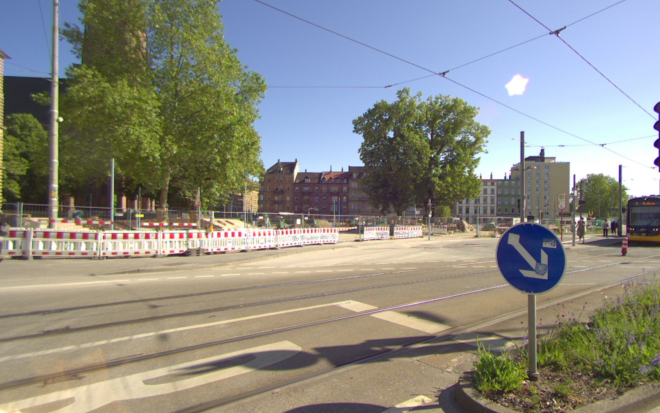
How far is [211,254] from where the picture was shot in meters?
15.5

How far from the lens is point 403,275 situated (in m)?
9.51

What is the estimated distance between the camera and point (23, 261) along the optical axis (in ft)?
40.6

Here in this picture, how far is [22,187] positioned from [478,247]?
239 feet

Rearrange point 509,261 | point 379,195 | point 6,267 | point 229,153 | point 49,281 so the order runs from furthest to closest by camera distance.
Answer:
point 379,195 → point 229,153 → point 6,267 → point 49,281 → point 509,261

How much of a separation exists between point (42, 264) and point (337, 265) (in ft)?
30.1

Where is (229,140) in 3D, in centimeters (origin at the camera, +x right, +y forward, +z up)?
(-781, 2872, 489)

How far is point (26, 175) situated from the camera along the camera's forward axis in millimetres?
60996

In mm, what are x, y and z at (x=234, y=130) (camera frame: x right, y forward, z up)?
(-7240, 28026, 5532)

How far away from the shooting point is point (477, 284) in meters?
8.24

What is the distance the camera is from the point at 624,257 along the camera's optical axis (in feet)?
48.7

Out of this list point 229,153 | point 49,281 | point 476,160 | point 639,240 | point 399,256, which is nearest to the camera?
point 49,281

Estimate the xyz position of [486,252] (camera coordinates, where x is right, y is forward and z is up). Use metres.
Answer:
(1.45, 3.34, -0.41)

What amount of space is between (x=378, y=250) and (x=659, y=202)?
22.1m

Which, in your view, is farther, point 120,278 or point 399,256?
point 399,256

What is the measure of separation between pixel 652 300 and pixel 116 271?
40.0 ft

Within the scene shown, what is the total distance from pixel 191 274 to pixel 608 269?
40.0 ft

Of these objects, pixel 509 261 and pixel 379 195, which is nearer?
pixel 509 261

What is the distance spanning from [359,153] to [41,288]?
55944mm

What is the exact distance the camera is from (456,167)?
5851cm

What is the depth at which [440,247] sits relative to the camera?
19539 millimetres

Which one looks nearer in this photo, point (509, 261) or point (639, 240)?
point (509, 261)

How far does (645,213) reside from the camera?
2616 cm
